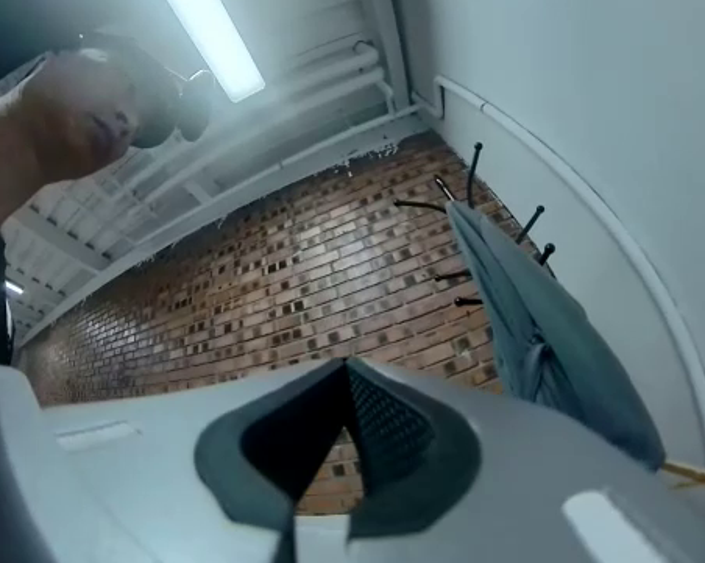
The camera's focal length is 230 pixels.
Where along the depth axis is the spot at pixel (255, 47), counting from the camera (centimeters)? No need to be exact. Format: JSON
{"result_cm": 90}
Which one is deeper in the image, the spot at pixel (158, 315) or the spot at pixel (373, 60)? Format: JSON
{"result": "spot at pixel (158, 315)"}
Tell me if the spot at pixel (509, 66) is nearer to the camera than 30 centimetres. Format: JSON
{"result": false}
Check: the spot at pixel (515, 99) nearer than 39 centimetres to camera? Format: JSON
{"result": false}
Please tell me the depth of the spot at pixel (220, 286) as seen from the camera. Measure in centimeters. No need to be exact. Format: JSON
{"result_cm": 122}
Work out how far the spot at pixel (289, 304) is from the camera's viewpoint. Measure in centimeters. No need to be exact. Format: JSON
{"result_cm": 107}
